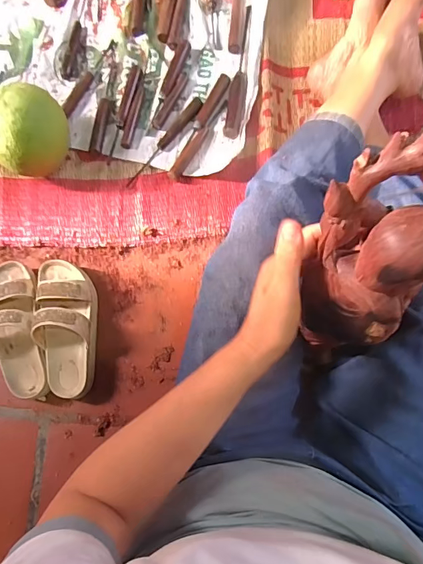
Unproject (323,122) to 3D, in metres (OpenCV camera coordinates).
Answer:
(0.145, -0.199, 0.574)

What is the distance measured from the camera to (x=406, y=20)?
641mm

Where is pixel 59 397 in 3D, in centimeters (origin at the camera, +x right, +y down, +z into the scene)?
(-25.5, 19.7, 63.0)

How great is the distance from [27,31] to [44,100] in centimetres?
24.1

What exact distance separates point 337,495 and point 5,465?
544 millimetres

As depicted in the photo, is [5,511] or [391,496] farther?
[5,511]

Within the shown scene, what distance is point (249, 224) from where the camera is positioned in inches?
17.92

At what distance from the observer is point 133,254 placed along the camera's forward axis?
0.696m

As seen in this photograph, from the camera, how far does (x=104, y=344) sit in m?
0.659

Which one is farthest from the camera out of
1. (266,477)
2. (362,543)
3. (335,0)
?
(335,0)

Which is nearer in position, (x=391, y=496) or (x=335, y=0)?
(x=391, y=496)

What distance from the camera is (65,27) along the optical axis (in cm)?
79.5

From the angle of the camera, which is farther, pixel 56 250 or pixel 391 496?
pixel 56 250

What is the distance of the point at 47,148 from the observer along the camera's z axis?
0.670m

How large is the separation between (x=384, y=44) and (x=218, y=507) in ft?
2.137

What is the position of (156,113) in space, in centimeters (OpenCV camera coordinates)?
(-9.8, -28.1, 75.1)

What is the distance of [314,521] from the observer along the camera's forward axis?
0.319 m

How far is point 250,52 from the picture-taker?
75.9 cm

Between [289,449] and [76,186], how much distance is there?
57.7cm

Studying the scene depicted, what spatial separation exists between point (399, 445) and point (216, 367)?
0.237 meters

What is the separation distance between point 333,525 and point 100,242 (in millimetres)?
557

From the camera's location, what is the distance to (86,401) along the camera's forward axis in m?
0.638

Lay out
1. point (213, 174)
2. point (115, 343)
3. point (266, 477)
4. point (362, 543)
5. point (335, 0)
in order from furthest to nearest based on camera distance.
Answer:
1. point (335, 0)
2. point (213, 174)
3. point (115, 343)
4. point (266, 477)
5. point (362, 543)
